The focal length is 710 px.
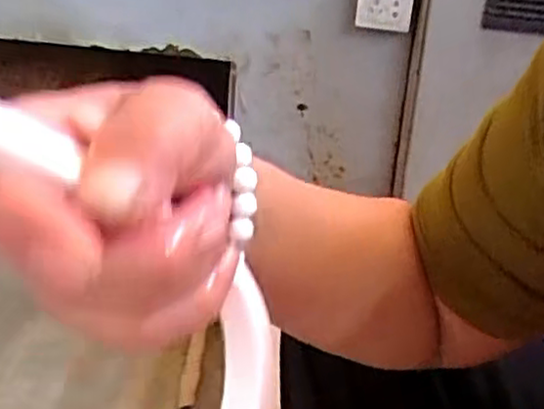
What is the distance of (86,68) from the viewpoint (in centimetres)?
130.2

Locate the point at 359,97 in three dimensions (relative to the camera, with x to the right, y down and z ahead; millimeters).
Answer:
(155, -187, 1240)

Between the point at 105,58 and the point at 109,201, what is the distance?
1.167 meters

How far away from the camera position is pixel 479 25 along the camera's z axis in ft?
3.644

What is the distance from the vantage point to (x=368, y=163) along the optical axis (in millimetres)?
1263

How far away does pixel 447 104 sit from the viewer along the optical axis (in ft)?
3.920

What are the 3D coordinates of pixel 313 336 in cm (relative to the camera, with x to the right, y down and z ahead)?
(2.1, 6.6, 35.2)

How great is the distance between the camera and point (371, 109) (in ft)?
4.083

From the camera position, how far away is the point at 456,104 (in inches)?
47.20

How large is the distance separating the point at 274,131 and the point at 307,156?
0.238 feet

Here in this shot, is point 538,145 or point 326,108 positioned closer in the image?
point 538,145

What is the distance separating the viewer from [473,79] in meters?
1.182

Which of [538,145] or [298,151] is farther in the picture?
[298,151]

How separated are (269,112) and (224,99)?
0.192m

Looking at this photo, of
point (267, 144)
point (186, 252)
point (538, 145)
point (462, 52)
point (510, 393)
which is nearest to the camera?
point (186, 252)

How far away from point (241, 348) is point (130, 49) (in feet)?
3.607

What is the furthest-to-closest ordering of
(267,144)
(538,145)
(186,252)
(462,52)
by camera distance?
(267,144), (462,52), (538,145), (186,252)

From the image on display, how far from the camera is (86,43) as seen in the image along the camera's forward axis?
127.8 cm

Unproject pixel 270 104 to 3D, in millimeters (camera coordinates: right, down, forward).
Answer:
(-2, -173, 1237)

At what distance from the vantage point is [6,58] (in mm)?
1290

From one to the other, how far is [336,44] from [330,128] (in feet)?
0.477

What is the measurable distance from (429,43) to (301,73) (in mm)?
229
